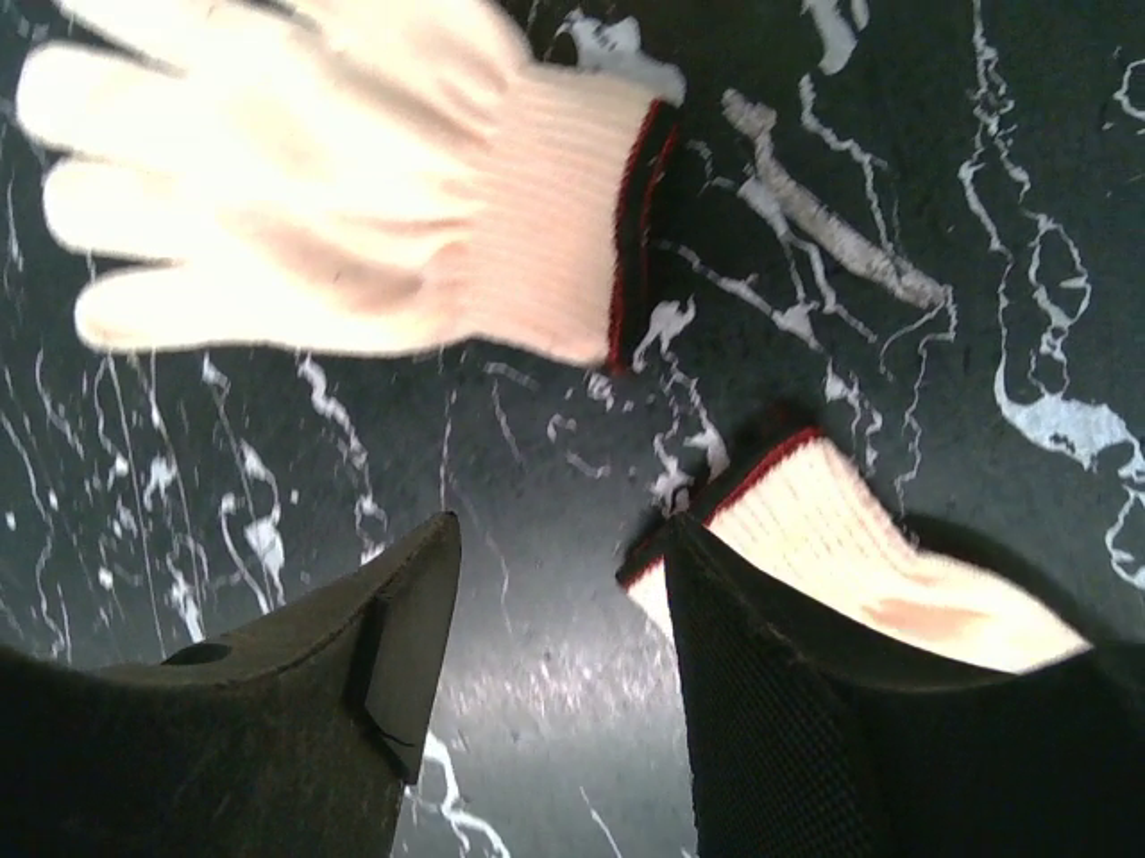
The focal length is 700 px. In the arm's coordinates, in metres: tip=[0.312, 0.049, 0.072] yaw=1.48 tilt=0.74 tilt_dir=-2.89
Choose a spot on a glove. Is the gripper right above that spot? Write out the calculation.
Glove: pixel (347, 177)
Spot straight below the gripper: (625, 469)
Offset right in the picture ≈ -0.079 m
Offset up in the picture ≈ 0.083 m
Picture right, in the arm's axes = (cos(yaw), sin(yaw)) = (cos(1.48), sin(1.48)) = (0.091, 0.996)
Picture up, in the arm's axes = (-sin(yaw), cos(yaw)) = (-0.996, 0.091)
Move = offset right × picture right + offset up × picture up = -0.079 × (0.091, 0.996) + 0.083 × (-0.996, 0.091) = (-0.090, -0.071) m
Target = tip + move = (0.312, 0.049) + (-0.090, -0.071) = (0.222, -0.022) m
Length of the move = √((-0.090)² + (-0.071)²) = 0.115 m
Lined up (within 0.02 m)? 0.115 ≥ 0.02, so no
